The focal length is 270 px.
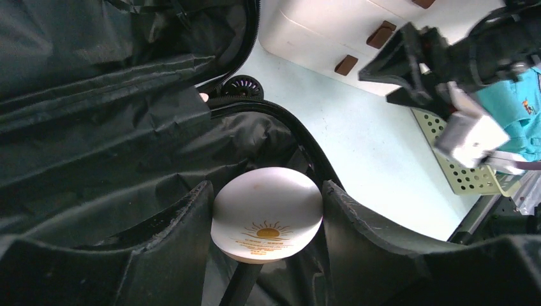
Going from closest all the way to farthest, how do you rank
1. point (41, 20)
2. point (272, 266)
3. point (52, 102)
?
point (52, 102) < point (41, 20) < point (272, 266)

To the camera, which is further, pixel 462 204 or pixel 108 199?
pixel 462 204

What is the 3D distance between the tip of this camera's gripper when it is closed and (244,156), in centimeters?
19.0

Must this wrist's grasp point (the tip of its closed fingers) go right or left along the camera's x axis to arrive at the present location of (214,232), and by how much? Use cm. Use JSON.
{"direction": "left", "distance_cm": 2.7}

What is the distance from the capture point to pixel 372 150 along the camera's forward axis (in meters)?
0.472

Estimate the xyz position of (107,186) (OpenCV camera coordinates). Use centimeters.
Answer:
(-16.3, 3.2, 27.0)

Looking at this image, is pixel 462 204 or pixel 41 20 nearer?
pixel 41 20

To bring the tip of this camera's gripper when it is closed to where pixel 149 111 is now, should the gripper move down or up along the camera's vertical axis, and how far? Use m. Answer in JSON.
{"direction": "up", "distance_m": 0.055}

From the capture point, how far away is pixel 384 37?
37.4 cm

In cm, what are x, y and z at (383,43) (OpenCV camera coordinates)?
(15.6, -15.5, 38.1)

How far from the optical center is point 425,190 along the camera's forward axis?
49.9 centimetres

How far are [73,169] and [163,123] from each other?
0.077m

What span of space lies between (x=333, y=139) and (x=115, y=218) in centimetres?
32.2

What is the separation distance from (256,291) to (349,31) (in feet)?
1.179

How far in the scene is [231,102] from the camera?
28.2 centimetres

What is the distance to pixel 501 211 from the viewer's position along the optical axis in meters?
0.562

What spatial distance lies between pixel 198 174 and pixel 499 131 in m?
0.304

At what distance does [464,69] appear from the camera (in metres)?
0.266

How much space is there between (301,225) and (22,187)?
8.01 inches

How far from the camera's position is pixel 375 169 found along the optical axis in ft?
1.519

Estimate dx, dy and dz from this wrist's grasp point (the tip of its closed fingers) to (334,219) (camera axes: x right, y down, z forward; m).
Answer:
(0.027, 0.008, -0.040)

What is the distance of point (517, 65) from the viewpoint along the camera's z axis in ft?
0.815

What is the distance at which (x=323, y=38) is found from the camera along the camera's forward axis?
1.315 ft

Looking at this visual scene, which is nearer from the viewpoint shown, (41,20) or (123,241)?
(123,241)

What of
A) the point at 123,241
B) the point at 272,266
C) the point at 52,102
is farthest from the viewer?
the point at 272,266

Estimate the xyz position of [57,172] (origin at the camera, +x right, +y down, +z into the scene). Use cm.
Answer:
(-16.0, 1.4, 20.2)

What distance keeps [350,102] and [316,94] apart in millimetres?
69
